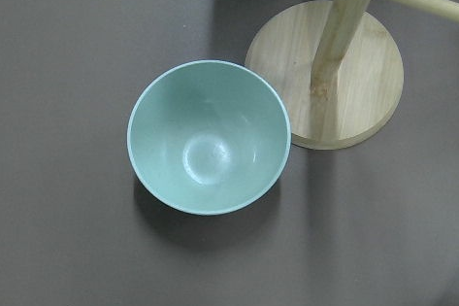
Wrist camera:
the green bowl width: 134 millimetres
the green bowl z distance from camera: 419 millimetres
